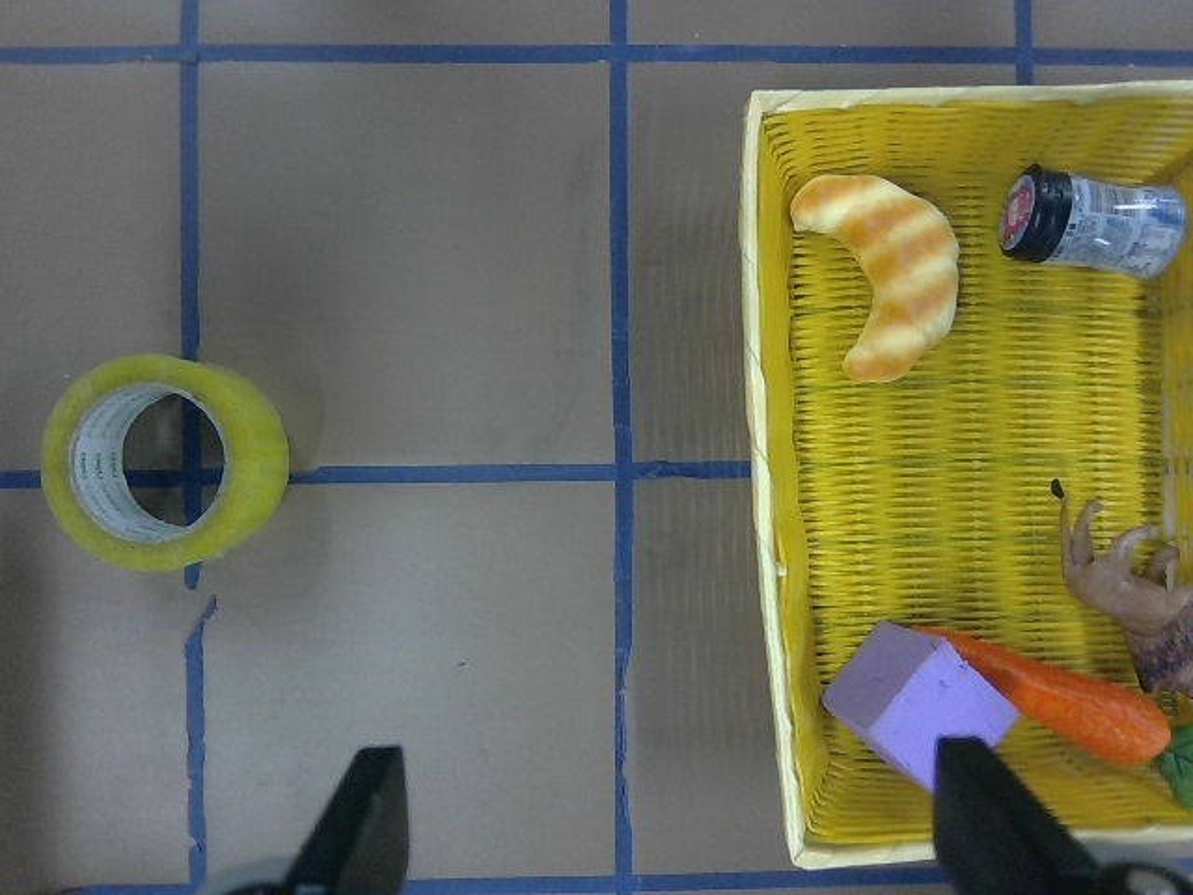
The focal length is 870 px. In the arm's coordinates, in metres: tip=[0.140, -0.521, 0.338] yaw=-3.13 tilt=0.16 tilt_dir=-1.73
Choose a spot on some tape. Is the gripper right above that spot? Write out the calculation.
Tape: at (84, 485)
Spot straight below the gripper: (611, 583)
Error right in the image ≈ -0.273 m
Error up in the image ≈ 0.060 m
Image right, in the arm's axes = (cos(yaw), sin(yaw)) = (cos(-3.13), sin(-3.13)) = (-1.000, -0.012)
Image up, in the arm's axes = (-sin(yaw), cos(yaw)) = (0.012, -1.000)
Move = error right * image right + error up * image up = -0.273 * (-1.000, -0.012) + 0.060 * (0.012, -1.000) = (0.274, -0.057) m
Goal = tip + move = (0.140, -0.521) + (0.274, -0.057) = (0.414, -0.578) m
Distance to move = sqrt(0.274^2 + (-0.057)^2) = 0.280 m
Lined up (within 0.02 m)? 0.280 >= 0.02, so no
